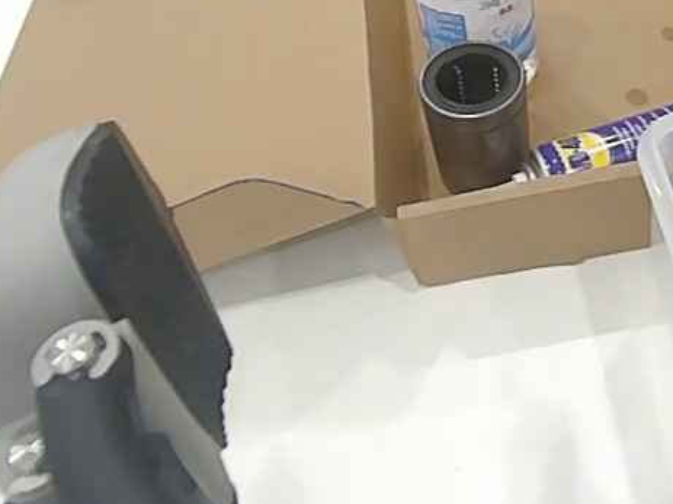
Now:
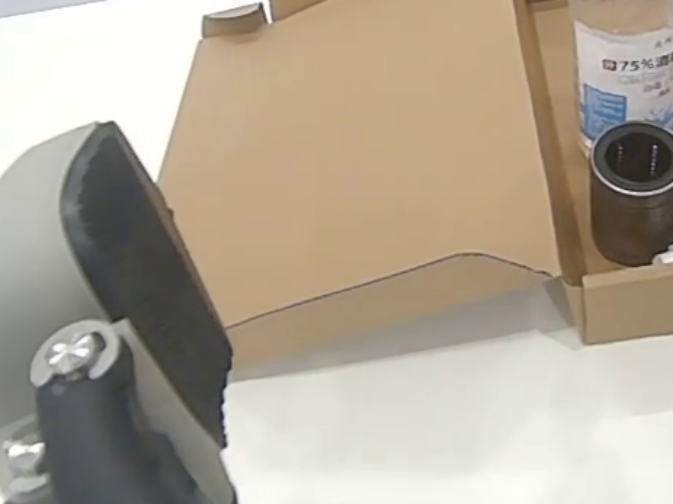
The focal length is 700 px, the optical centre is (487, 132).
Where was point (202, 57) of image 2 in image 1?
[40, 2]
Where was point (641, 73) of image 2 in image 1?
out of view
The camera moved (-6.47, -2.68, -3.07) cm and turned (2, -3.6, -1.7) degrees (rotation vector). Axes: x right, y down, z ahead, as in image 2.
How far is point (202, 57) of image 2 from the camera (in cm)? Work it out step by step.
Match in image 1: (40, 2)
Lens distortion: too large to triangulate
Depth by eye ≈ 56.1 cm
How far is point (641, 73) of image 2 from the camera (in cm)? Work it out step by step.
Match in image 1: out of view, so can't triangulate
Depth by eye ≈ 37.1 cm
